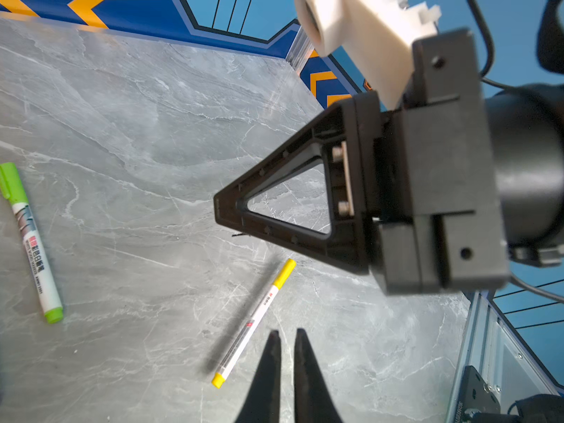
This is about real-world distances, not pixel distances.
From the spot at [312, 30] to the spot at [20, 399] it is 293mm.
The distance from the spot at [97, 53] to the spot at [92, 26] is 90mm.
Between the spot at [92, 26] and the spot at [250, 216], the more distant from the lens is the spot at [92, 26].
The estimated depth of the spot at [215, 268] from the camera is 267mm.
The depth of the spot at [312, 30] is 147mm.
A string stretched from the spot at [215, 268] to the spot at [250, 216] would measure 162mm.
